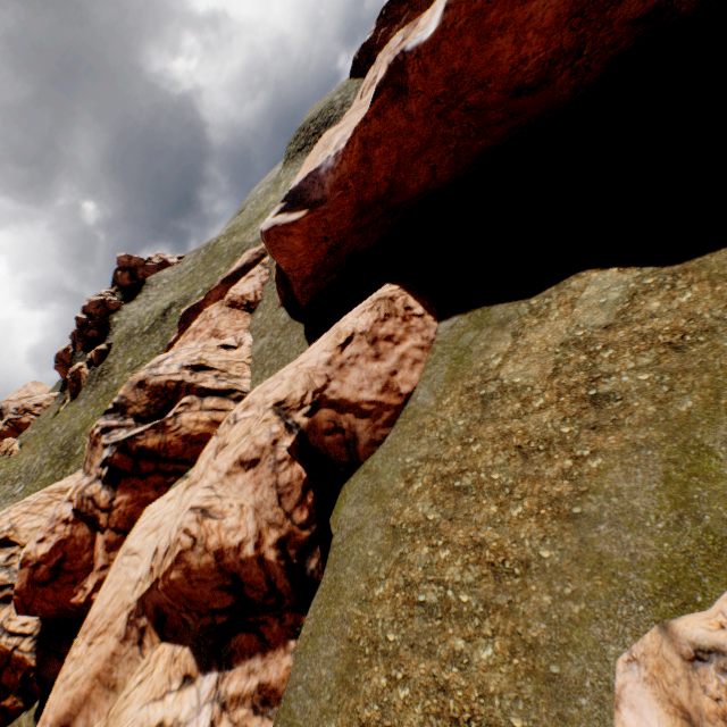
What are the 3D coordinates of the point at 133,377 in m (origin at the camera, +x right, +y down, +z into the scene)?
(-14.86, 0.92, 23.48)

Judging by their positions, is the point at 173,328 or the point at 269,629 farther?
the point at 173,328

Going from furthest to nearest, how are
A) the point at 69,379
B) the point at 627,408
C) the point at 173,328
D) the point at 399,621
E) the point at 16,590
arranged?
the point at 69,379 > the point at 173,328 > the point at 16,590 > the point at 399,621 > the point at 627,408

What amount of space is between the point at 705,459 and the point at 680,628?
10.5 feet

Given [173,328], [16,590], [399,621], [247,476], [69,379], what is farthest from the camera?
[69,379]

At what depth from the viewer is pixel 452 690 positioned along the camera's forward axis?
764 centimetres

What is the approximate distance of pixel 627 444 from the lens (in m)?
8.12

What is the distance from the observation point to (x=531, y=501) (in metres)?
8.80

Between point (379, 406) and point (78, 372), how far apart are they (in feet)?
219

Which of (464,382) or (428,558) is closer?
(428,558)

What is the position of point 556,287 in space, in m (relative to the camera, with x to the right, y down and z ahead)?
(6.27, -2.46, 11.84)

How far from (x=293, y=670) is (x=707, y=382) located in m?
12.4

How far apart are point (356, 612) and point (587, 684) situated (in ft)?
18.1

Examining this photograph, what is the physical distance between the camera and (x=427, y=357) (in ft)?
46.8

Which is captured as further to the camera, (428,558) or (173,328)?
(173,328)

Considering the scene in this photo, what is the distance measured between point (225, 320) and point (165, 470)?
15.5 meters

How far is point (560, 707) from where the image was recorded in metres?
6.52

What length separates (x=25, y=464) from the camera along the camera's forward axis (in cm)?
5297

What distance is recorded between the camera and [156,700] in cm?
1015

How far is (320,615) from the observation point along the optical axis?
10461mm

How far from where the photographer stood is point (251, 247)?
4538 centimetres

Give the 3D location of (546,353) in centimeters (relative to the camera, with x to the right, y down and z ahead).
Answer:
(543, -29, 1076)

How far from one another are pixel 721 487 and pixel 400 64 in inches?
686
